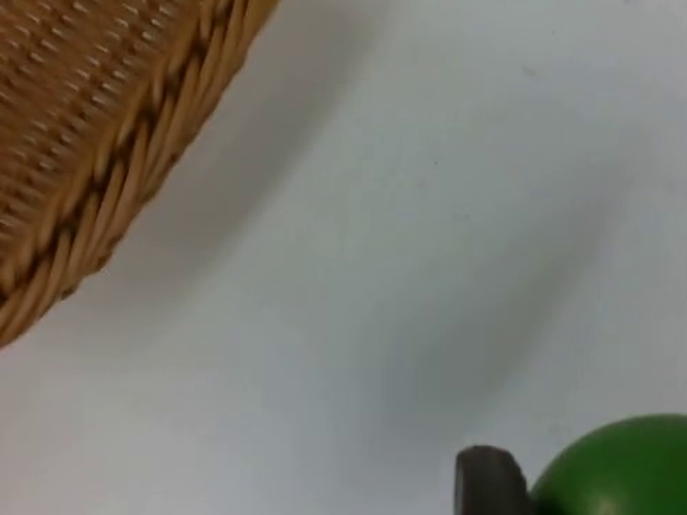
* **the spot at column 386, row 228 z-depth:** 37.4 cm.
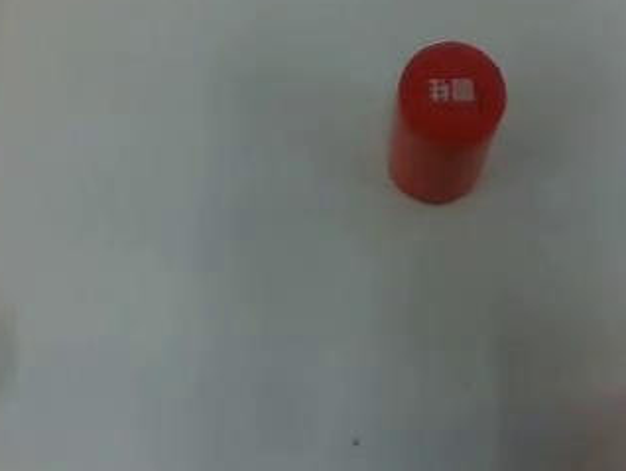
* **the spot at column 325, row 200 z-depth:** 37.5 cm.
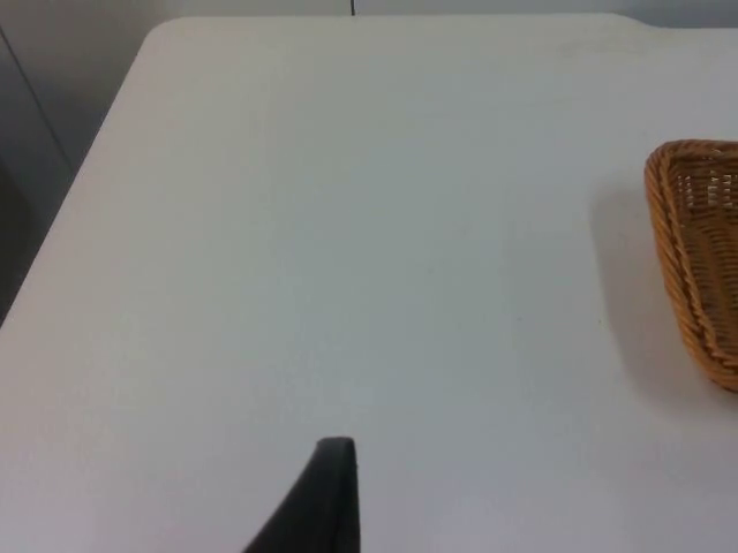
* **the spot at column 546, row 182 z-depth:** 58.1 cm.
